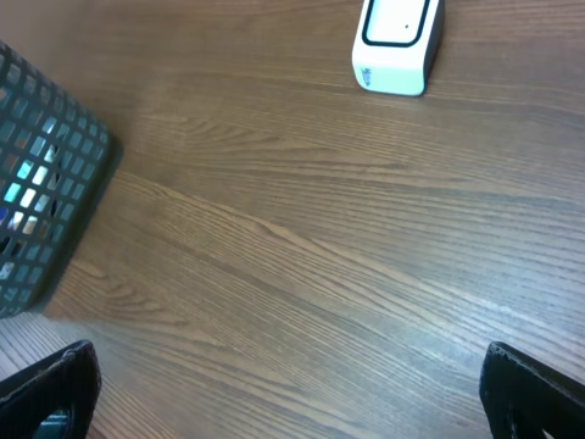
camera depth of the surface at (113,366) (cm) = 55.7
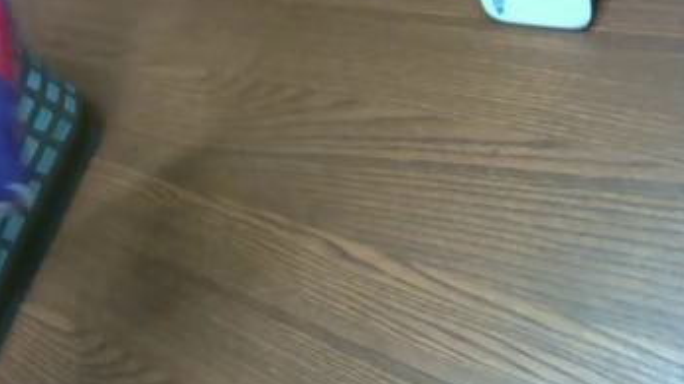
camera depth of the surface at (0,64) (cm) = 39.6
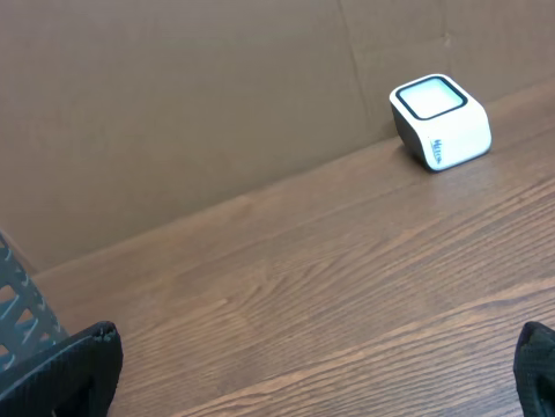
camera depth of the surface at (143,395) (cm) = 34.2
